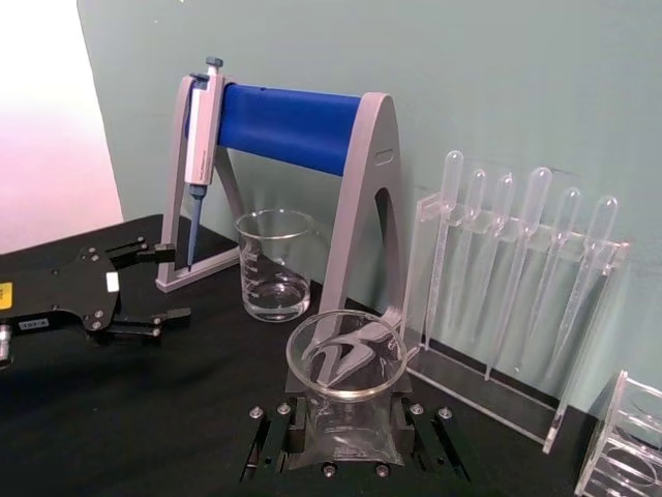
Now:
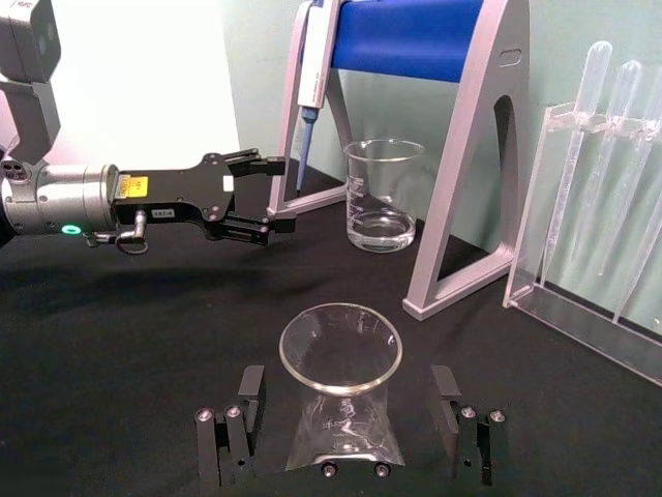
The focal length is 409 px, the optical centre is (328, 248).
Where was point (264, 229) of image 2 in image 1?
[156, 332]
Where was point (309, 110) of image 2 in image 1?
[197, 187]
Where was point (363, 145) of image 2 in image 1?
[254, 215]
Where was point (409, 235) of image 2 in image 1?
[305, 300]
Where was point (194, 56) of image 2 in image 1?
[62, 105]
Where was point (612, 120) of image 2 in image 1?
[470, 213]
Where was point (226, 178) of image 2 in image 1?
[109, 276]
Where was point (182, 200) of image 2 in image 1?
[58, 308]
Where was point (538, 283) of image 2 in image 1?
[423, 343]
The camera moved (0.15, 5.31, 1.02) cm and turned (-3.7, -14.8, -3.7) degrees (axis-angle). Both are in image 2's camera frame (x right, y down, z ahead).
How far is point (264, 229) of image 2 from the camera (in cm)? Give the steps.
In image 1: (156, 332)
Lens distortion: small
With the camera's turn undone = (156, 332) rotated by (3.7, 14.8, 3.7) degrees = (268, 293)
Disparity in y = 293 - 229 = 64 px
Pixels from centre = 293 - 248 = 45 px
Depth = (focal length * move down - pixels from centre * move ahead) / disparity = (409 * 5.31 - 45 * 1.02) / 64 = (2171.79 - 45.9) / 64 = 2125.89 / 64 = 33.2 cm
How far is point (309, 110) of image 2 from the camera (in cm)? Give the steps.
In image 1: (197, 187)
Lens distortion: small
With the camera's turn undone = (197, 187) rotated by (3.7, 14.8, 3.7) degrees = (311, 158)
Disparity in y = 158 - 110 = 48 px
Pixels from centre = 158 - 248 = -90 px
Depth = (focal length * move down - pixels from centre * move ahead) / disparity = (409 * 5.31 - (-90) * 1.02) / 48 = (2171.79 - (-91.8)) / 48 = 2263.59 / 48 = 47.2 cm
